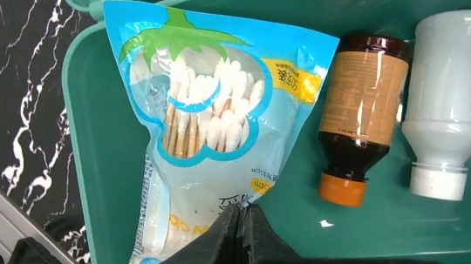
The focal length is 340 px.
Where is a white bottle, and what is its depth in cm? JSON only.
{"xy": [459, 44], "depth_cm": 17.5}
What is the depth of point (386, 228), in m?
0.234
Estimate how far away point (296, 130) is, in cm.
14.4
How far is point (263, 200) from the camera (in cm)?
25.9
